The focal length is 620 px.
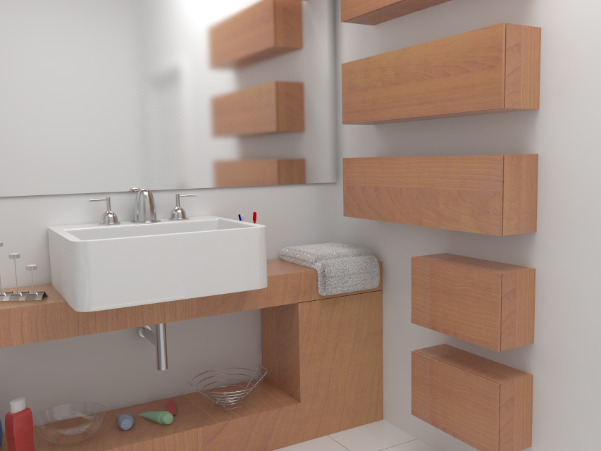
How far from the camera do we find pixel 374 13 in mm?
2393

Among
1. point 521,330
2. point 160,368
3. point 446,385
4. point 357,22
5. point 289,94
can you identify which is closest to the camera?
point 521,330

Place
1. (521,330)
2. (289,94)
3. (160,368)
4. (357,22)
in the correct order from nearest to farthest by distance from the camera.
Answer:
(521,330), (160,368), (357,22), (289,94)

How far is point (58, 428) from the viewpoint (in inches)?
90.9

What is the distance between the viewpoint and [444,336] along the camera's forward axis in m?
2.37

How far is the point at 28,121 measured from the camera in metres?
2.28

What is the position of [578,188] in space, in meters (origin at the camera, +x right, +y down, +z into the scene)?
(0.81, -0.11, 1.82)

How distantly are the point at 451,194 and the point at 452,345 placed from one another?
2.06ft

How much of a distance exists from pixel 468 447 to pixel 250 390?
88 centimetres

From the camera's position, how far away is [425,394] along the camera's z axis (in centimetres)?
223

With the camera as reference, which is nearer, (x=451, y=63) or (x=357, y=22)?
(x=451, y=63)

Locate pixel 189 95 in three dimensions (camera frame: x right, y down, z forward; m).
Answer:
(-0.45, -0.53, 2.56)

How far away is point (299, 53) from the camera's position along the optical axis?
2796 mm

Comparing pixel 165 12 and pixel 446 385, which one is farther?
pixel 165 12

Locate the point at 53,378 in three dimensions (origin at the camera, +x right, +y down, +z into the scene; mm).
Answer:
(-944, 587, 2404)

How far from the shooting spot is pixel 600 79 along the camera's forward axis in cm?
173

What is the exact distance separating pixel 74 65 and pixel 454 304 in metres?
1.63

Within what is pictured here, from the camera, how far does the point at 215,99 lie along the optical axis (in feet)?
8.60

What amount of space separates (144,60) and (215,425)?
1.44 meters

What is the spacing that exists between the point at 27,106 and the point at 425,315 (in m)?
1.61

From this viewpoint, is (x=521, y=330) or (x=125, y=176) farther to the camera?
(x=125, y=176)

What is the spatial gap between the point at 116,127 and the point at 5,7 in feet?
1.80

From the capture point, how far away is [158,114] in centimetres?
251
